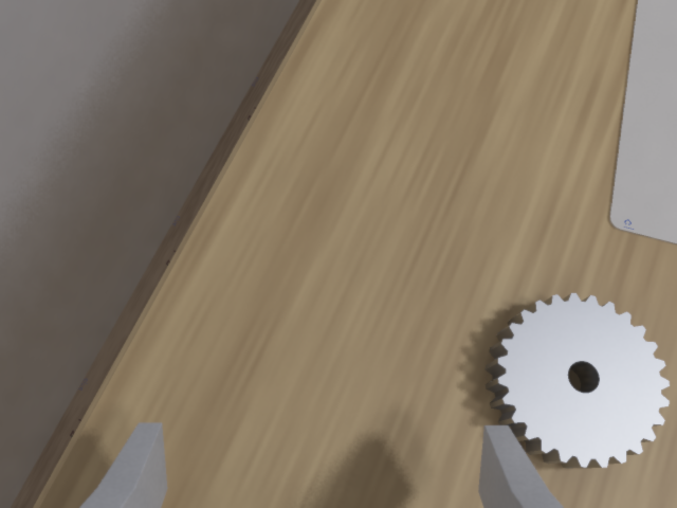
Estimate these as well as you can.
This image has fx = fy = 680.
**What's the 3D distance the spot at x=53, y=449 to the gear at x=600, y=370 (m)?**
Approximately 0.743 meters.

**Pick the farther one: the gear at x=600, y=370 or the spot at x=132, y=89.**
The spot at x=132, y=89.

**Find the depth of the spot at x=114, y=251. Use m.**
Approximately 0.721 meters.

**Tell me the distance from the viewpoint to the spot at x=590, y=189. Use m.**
Approximately 0.198 meters.

